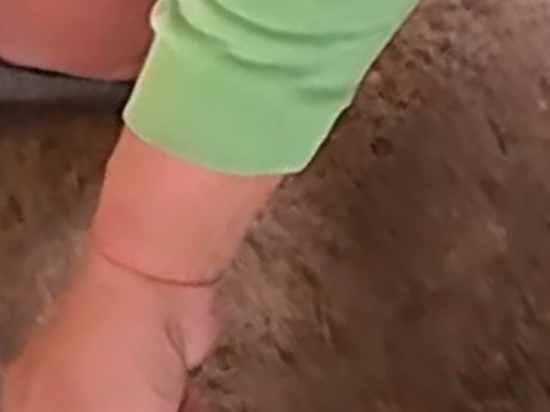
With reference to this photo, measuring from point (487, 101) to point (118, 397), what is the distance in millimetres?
335

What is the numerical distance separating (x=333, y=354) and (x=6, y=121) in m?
0.22

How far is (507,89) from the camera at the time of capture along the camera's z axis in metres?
0.68

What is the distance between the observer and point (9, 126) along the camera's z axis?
619 millimetres

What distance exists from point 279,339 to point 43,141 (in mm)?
173

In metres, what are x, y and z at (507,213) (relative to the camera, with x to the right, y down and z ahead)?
(0.131, 0.005, 0.641)

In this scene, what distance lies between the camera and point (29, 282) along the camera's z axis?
23.05 inches

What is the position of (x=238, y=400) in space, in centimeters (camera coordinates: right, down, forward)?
(-1.9, 10.1, 56.8)

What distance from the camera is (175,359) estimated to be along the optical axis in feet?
1.42

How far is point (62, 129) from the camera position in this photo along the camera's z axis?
0.62 metres

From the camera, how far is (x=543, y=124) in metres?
0.67

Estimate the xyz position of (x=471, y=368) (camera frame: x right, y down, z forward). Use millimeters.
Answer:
(104, 87, 600)

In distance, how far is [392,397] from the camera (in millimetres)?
583

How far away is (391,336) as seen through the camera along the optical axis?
0.60m

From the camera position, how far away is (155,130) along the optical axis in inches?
16.07
